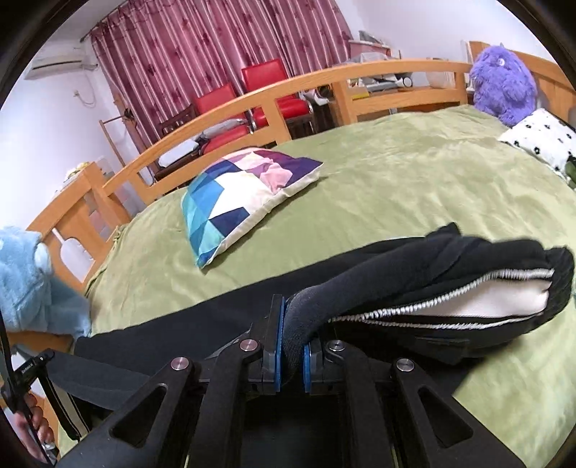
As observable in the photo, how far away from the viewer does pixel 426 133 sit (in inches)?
22.64

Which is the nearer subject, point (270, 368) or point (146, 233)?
point (270, 368)

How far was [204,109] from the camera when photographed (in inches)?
62.41

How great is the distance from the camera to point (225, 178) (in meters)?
0.486

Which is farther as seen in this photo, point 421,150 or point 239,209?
point 421,150

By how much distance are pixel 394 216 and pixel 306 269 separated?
7.66 inches

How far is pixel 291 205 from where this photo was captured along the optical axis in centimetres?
49.9

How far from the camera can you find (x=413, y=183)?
420mm

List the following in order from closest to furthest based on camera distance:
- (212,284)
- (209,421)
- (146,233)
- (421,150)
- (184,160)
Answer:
1. (209,421)
2. (212,284)
3. (421,150)
4. (146,233)
5. (184,160)

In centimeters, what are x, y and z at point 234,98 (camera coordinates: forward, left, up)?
(159.3, 50.6, 129.6)

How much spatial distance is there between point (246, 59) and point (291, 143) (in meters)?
1.520

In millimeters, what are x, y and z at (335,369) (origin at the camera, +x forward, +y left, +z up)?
(73, -16, -46)

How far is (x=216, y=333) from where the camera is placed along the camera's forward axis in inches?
11.99

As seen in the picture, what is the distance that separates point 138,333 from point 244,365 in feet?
1.450

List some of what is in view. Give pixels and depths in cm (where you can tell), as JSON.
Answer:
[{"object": "patchwork pillow", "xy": [245, 187], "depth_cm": 45.7}, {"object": "spotted pillow", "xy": [540, 140]}, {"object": "pants", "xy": [414, 266]}, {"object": "purple plush", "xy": [504, 83]}]

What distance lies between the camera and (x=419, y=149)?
0.513 m

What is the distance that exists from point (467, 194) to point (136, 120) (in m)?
2.628

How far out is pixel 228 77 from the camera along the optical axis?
152.5 centimetres
